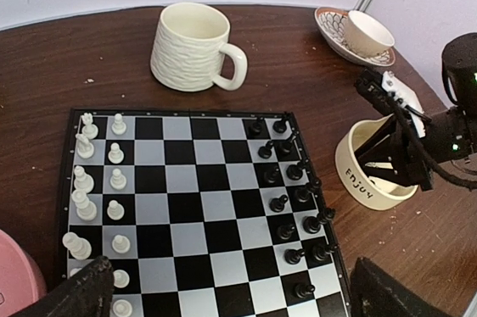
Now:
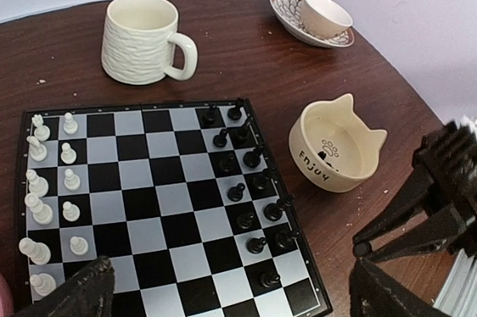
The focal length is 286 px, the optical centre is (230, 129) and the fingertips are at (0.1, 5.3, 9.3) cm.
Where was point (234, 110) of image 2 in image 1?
[280, 123]
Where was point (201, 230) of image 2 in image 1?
[242, 237]
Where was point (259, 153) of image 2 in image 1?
[302, 167]
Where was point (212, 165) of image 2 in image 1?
[256, 175]
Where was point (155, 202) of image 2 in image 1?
[199, 207]
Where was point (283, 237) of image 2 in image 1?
[321, 250]
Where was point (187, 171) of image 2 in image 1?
[232, 179]
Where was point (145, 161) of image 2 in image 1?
[192, 167]
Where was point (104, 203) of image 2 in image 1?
[149, 205]
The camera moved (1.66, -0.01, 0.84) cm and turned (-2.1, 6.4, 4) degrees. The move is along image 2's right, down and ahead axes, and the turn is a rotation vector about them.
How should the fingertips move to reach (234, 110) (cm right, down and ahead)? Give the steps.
Same point in image 1: (280, 123)
Lens distortion: small
With the camera's turn undone = (280, 123) rotated by (2.1, -6.4, -4) degrees = (247, 110)
Disparity in x = 247 - 234 = 13 px
Pixels from centre = 247 - 230 = 17 px
Depth = (focal length * move right - pixels from centre * move ahead) / disparity = (286 * 1.66 - 17 * 0.84) / 13 = (474.76 - 14.28) / 13 = 460.48 / 13 = 35.4 cm
Right of the camera = (x - centre x) * depth / focal length = (234 - 230) * 35.4 / 286 = 0.5 cm
Down from the camera = (y - centre y) * depth / focal length = (110 - 129) * 35.4 / 286 = -2.4 cm
Offset = (right, down, depth) - fingertips = (0.5, -2.4, 35.4) - (0.1, 5.3, 9.3) = (0.4, -7.7, 26.1) cm
Between the fingers? no
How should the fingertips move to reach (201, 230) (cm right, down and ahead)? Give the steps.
Same point in image 1: (242, 237)
Lens distortion: too large to triangulate
Depth ≈ 25.5 cm
Right of the camera ≈ -2.7 cm
Down from the camera ≈ 9.4 cm
Offset = (right, down, depth) - fingertips = (-2.7, 9.4, 25.5) - (0.1, 5.3, 9.3) = (-2.8, 4.1, 16.2) cm
Between the fingers? no
